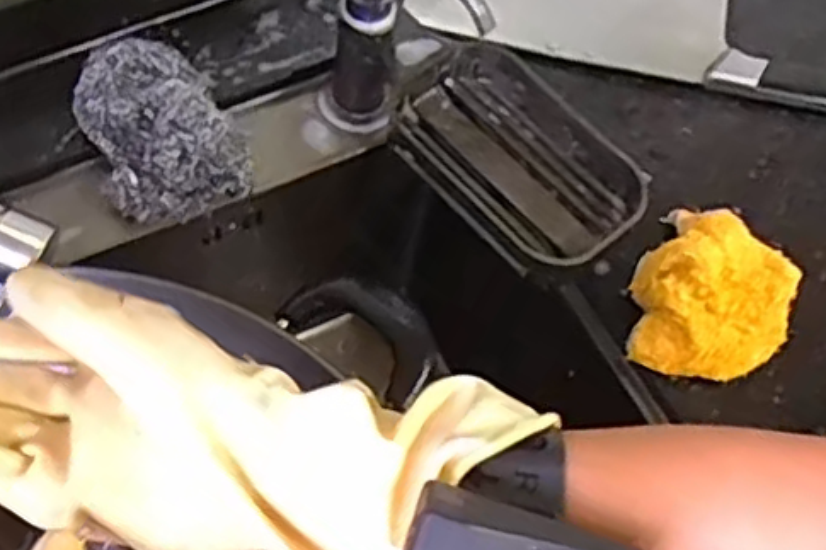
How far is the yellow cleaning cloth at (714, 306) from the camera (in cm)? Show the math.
Endpoints: (628, 289), (799, 289)
Actual span ~ 9.7 cm
Span in the image = 799 - 628 = 171 px
Focal length ~ 950 px
Depth = focal length * actual span / span in the image = 950 * 9.7 / 171 = 53.9 cm
